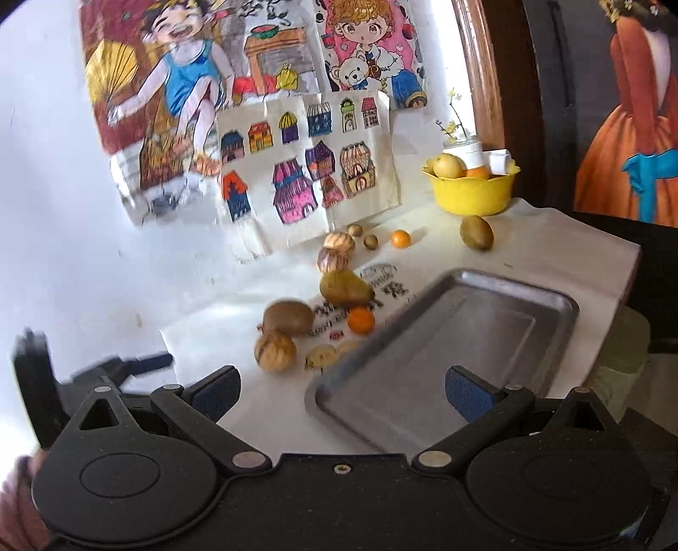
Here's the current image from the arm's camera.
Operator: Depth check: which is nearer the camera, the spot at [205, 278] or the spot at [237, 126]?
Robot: The spot at [237, 126]
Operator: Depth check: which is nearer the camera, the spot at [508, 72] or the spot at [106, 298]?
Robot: The spot at [106, 298]
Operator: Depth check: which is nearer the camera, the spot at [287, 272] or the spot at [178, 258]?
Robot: The spot at [178, 258]
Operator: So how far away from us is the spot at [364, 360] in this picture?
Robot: 0.336 m
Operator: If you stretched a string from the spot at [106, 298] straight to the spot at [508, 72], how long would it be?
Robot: 0.916 m
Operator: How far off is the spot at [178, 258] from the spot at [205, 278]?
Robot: 0.058 m
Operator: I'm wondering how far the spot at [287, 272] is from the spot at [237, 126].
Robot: 0.261 m
